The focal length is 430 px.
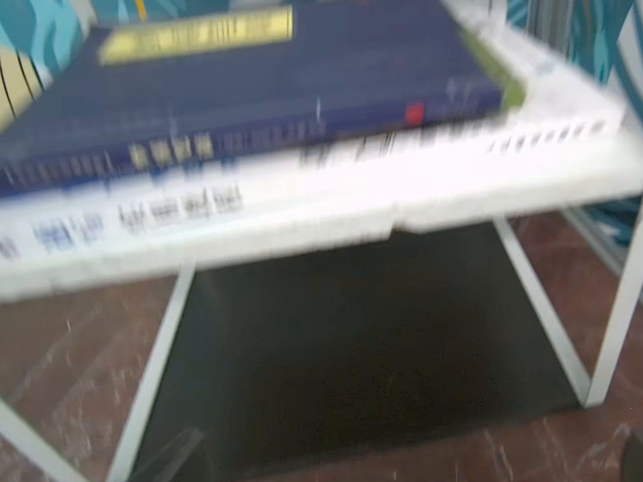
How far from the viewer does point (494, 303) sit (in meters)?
0.331

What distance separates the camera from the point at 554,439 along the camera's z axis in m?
0.250

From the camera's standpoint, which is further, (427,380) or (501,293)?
(501,293)

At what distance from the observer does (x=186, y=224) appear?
0.562 ft

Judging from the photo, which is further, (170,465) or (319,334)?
(319,334)

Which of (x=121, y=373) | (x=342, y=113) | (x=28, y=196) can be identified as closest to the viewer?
(x=342, y=113)

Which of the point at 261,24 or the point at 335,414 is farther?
the point at 335,414

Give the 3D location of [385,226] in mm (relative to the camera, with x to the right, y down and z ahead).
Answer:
(26, -5, 164)

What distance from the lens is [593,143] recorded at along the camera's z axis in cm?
15.9

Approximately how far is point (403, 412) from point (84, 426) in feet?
0.711

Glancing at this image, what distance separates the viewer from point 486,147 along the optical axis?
0.531ft

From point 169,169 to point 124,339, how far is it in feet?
0.865

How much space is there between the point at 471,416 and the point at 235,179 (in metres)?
0.210

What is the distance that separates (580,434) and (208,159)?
10.20 inches

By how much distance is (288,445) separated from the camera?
0.292 meters

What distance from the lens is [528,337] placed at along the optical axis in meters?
0.301

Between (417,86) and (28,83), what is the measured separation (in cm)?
42.5

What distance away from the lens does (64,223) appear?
0.563 feet

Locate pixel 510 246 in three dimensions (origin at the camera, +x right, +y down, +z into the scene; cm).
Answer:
(16.9, 0.5, 35.6)

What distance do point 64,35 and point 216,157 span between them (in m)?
0.354

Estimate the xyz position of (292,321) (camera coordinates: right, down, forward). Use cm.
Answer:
(-1.9, 5.9, 36.6)

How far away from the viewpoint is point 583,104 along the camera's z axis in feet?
0.532

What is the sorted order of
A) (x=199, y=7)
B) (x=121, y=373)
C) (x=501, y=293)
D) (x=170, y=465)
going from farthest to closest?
(x=199, y=7) → (x=121, y=373) → (x=501, y=293) → (x=170, y=465)
